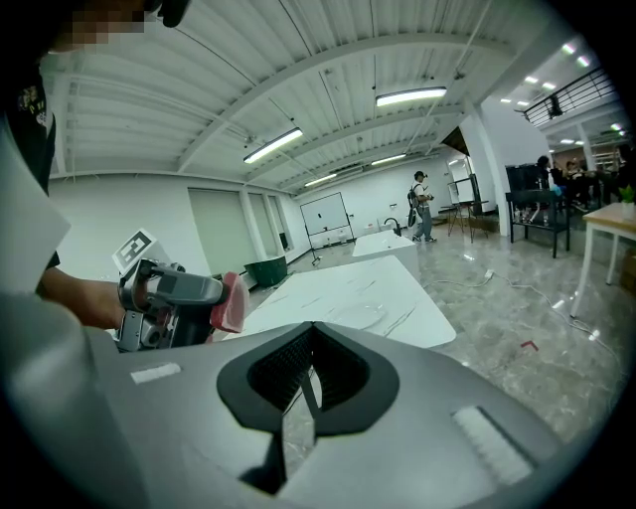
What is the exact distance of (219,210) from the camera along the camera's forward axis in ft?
10.48

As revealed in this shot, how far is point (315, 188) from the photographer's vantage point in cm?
505.6

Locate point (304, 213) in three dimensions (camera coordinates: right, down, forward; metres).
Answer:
(-0.340, -1.069, 4.263)

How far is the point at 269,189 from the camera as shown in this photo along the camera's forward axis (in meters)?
4.91

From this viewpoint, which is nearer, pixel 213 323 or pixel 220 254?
pixel 213 323

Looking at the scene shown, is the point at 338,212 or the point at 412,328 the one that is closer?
the point at 412,328

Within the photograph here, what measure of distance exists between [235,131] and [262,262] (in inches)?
107.30

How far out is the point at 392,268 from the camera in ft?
2.27

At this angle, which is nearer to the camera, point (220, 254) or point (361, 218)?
point (220, 254)

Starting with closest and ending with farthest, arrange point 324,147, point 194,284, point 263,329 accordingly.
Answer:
point 194,284, point 263,329, point 324,147

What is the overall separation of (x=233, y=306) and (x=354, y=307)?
423mm

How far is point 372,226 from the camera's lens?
4934mm

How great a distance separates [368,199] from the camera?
187.85 inches

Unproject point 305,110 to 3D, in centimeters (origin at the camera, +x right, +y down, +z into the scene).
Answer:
(-18.0, -234.3, 198.0)

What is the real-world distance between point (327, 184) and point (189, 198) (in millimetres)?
4110

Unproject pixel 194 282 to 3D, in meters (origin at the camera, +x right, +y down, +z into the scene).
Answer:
(-0.119, 0.032, 0.121)

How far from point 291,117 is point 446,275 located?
11.305 feet

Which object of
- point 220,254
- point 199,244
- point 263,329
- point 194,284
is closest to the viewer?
point 194,284

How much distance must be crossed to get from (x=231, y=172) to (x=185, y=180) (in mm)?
1229

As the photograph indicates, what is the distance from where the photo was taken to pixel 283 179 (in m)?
4.84

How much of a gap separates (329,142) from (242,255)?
136.52 inches

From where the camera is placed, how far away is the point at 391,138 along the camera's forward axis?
3572 mm

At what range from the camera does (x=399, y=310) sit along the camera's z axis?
15.38 inches
